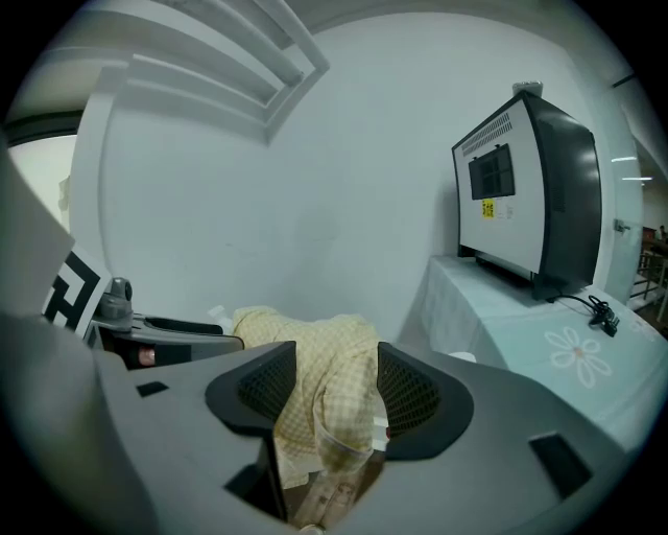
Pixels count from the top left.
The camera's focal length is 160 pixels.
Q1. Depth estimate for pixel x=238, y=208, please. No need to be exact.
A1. Approximately 75 centimetres.

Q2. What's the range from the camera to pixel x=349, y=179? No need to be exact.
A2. The camera is 77 centimetres from pixel x=349, y=179.

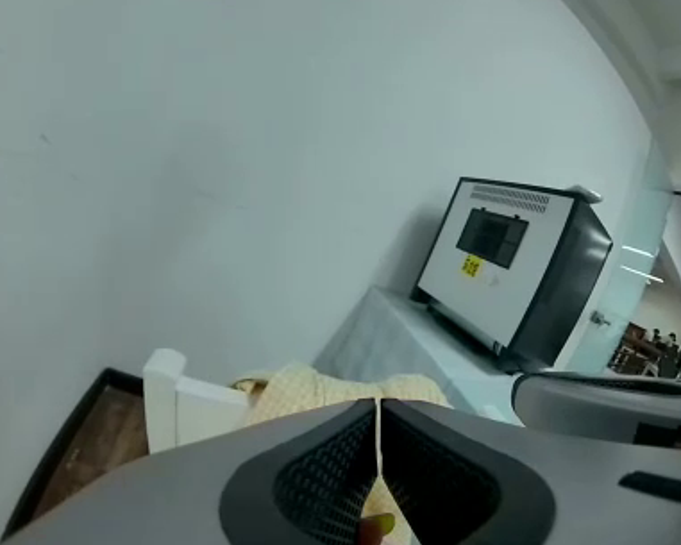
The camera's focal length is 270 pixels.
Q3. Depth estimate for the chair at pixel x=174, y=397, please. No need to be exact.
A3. Approximately 18 centimetres.

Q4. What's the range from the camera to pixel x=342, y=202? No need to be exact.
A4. The camera is 89 centimetres from pixel x=342, y=202.

